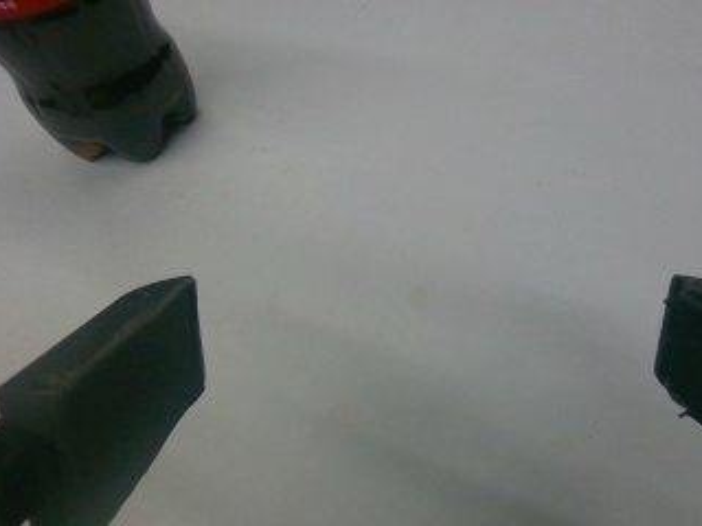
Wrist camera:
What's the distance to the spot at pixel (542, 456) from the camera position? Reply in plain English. Looks like 12.2 cm.
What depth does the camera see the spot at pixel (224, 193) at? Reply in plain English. Approximately 19.8 cm.
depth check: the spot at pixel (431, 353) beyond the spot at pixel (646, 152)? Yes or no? No.
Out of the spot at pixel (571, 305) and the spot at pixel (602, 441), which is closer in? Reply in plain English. The spot at pixel (602, 441) is closest.
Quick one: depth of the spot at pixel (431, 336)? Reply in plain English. It's roughly 14.7 cm from the lens.
